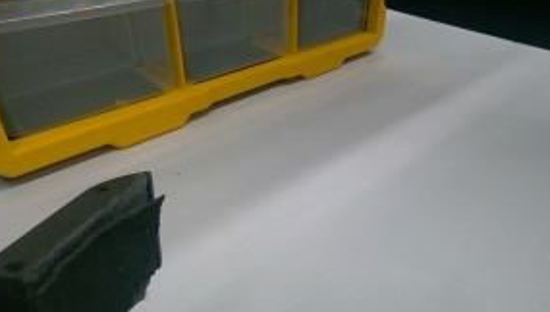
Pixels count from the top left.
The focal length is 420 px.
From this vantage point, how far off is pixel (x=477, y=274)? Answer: It's 21.2 cm away.
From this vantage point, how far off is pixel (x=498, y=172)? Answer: It's 28.8 cm away.
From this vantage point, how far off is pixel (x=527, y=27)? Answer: It's 50.5 cm away.
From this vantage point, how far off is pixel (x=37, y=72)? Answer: It's 27.0 cm away.
